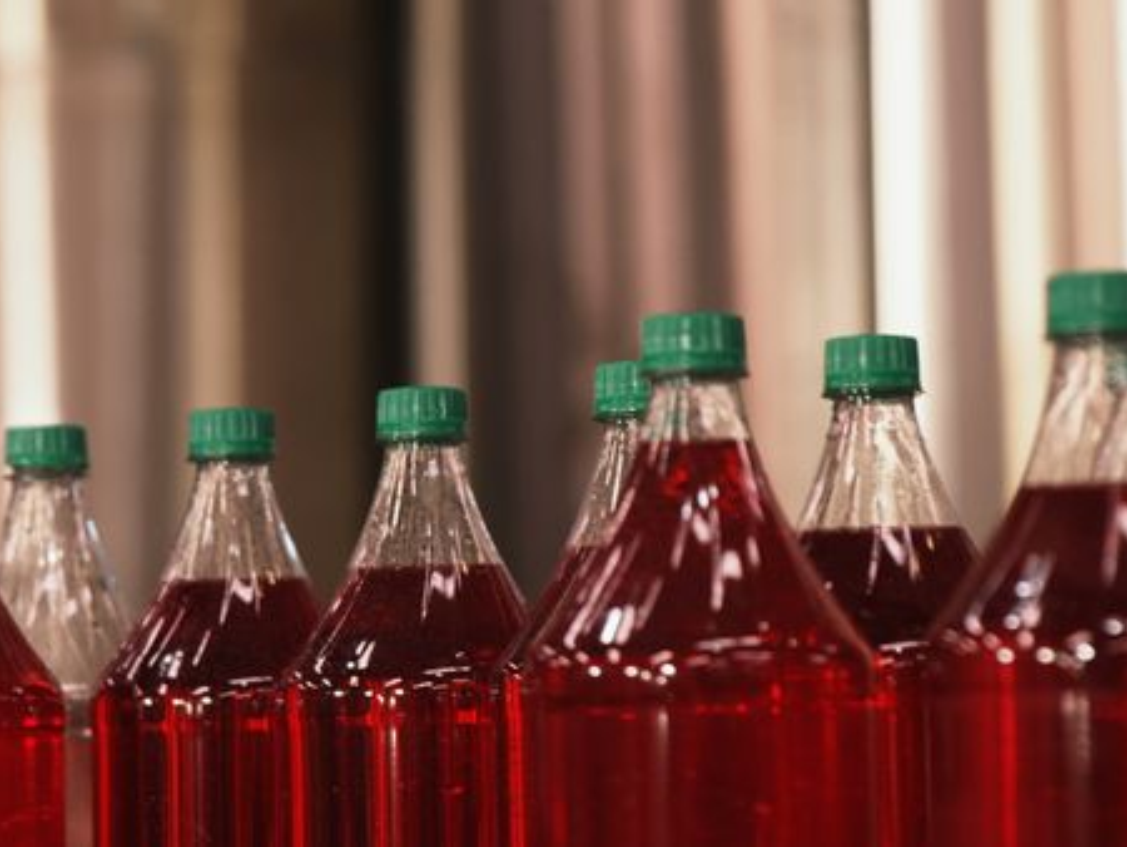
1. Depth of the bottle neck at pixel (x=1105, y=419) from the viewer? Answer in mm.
1221 mm or so.
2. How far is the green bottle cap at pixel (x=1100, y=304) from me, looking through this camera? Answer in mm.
1206 mm.
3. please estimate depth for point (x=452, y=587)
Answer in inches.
55.7 in, roughly.
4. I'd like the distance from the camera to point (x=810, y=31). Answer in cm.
182.0 cm, roughly.
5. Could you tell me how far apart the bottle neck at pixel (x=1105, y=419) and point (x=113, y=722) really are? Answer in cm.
approx 44.3 cm
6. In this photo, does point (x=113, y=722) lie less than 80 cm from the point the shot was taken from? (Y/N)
N
